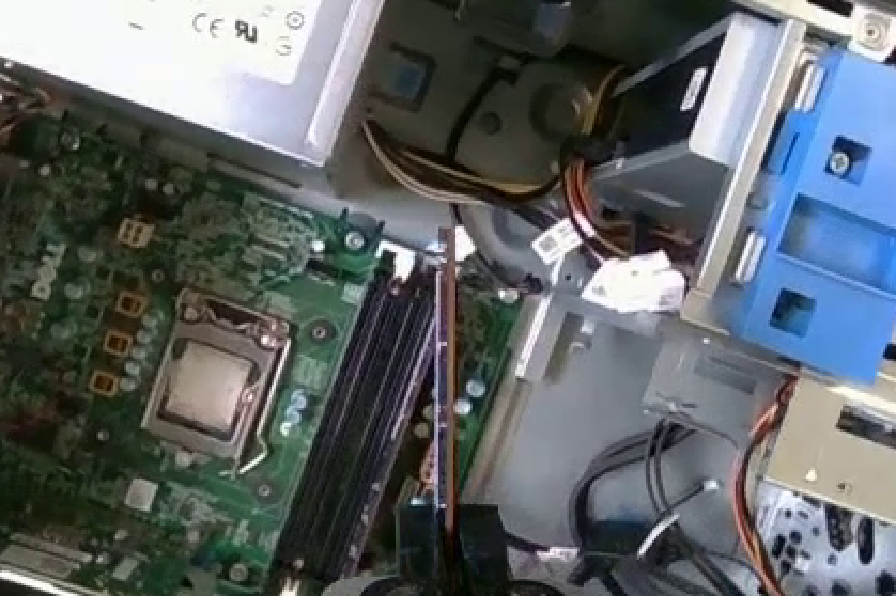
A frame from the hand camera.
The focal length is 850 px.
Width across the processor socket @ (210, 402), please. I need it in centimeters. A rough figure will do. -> 5 centimeters
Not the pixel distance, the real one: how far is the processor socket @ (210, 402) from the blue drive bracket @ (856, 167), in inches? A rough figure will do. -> 10 inches
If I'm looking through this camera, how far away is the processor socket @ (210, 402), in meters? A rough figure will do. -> 0.37 meters
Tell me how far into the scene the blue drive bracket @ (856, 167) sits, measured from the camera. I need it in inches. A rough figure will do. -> 9 inches
